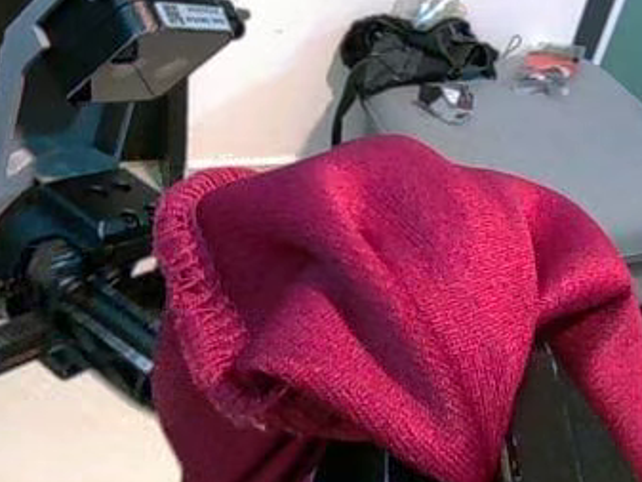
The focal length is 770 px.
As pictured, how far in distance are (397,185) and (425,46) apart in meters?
1.17

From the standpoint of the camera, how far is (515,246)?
0.08m

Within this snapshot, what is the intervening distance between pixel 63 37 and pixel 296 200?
0.544 feet

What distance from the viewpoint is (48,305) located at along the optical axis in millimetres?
237

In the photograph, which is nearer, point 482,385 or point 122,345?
point 482,385

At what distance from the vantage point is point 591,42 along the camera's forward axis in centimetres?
141.8

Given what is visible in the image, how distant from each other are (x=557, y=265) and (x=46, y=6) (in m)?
0.18

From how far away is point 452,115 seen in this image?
1.14 m

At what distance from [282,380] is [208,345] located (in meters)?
0.01

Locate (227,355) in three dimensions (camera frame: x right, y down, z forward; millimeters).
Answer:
(-10, 12, 82)

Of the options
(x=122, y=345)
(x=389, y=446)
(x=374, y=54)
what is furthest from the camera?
(x=374, y=54)

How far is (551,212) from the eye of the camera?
0.10m

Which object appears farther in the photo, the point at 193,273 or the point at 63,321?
the point at 63,321

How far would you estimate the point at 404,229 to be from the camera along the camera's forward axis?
7.9 centimetres

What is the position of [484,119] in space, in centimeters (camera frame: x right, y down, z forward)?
(25.2, -18.7, 114.9)

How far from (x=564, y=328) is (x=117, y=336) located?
0.505ft

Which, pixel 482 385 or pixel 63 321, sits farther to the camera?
pixel 63 321

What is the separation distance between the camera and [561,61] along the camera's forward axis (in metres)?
1.31

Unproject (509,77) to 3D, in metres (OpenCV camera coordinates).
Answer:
(0.318, -0.276, 1.256)

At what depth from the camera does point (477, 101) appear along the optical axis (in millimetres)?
1183

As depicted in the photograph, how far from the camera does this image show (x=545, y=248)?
0.09 metres

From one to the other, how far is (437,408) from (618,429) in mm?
34

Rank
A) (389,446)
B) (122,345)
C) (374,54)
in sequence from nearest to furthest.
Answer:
1. (389,446)
2. (122,345)
3. (374,54)
